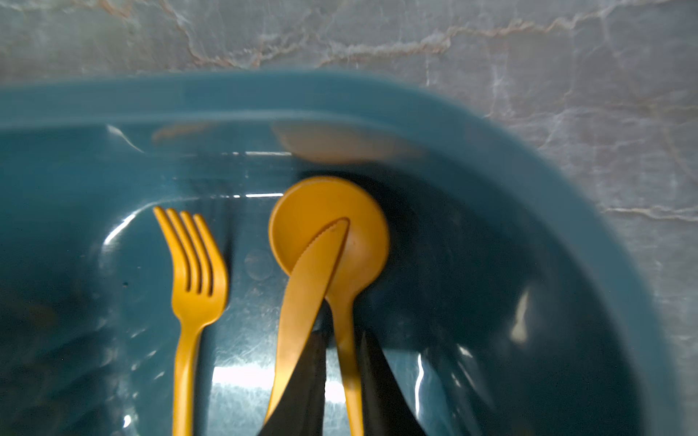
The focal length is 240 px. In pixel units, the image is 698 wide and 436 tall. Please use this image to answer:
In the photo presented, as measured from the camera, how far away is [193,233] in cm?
9.4

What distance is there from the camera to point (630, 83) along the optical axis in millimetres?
84

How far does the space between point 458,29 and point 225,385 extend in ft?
0.53

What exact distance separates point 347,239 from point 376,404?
0.04m

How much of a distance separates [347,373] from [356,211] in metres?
0.06

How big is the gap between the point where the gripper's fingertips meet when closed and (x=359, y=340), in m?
0.008

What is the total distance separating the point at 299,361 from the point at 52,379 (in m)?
0.09

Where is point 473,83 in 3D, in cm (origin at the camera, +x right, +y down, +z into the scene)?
(4.7, -4.3, 8.8)

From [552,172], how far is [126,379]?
0.627ft

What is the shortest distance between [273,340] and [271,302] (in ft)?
0.05

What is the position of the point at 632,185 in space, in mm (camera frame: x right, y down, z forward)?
(104, -8, 88)

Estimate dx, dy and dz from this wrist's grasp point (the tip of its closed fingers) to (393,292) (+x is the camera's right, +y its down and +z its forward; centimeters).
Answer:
(2.1, -2.0, 0.1)

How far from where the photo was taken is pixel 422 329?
96mm

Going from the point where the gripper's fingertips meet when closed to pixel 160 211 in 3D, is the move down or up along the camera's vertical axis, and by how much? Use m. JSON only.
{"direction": "up", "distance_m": 0.050}

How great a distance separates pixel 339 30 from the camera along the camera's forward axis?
0.293ft

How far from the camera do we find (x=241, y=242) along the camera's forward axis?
3.78 inches

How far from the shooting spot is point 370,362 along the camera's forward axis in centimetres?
7.5

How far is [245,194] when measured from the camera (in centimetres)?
9.4

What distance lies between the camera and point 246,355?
102 millimetres

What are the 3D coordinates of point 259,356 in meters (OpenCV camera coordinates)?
(-0.035, 0.058, 0.102)

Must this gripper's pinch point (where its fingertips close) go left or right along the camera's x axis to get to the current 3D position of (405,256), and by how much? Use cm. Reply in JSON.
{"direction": "right", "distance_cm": 2.5}

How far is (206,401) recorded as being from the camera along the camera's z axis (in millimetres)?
106
